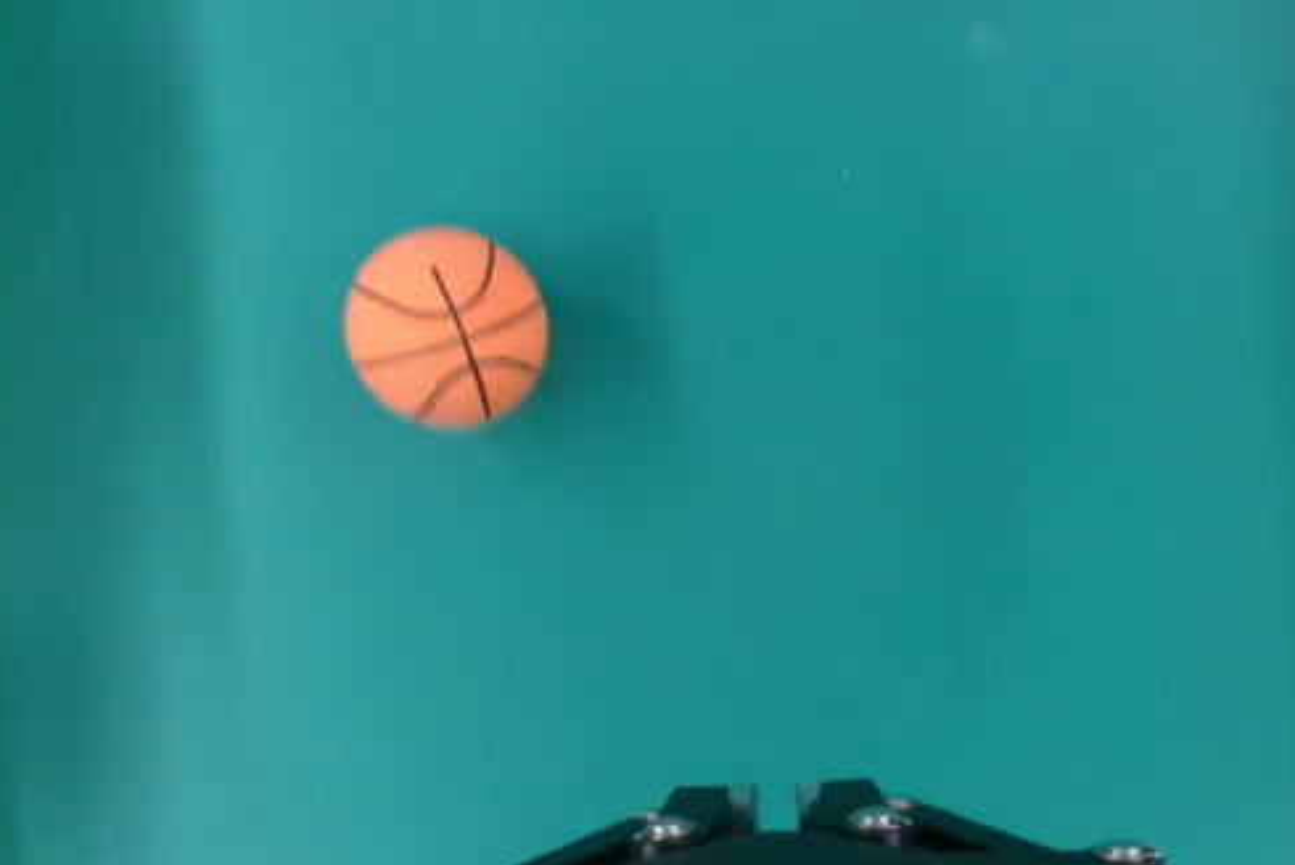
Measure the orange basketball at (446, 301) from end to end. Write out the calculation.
Actual size: about 6.1 cm
Opposite edges: (446, 228), (446, 427)
Size in pixels = 427 - 228 = 199 px
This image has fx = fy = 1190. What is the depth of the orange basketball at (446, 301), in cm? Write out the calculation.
Depth = focal length * actual size / size in pixels = 1190 * 6.1 / 199 = 36.5 cm
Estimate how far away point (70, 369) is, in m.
0.420
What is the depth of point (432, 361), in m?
0.358
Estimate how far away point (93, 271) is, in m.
0.419
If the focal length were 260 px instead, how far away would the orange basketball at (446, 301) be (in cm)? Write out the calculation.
Depth = focal length * actual size / size in pixels = 260 * 6.1 / 199 = 8.0 cm
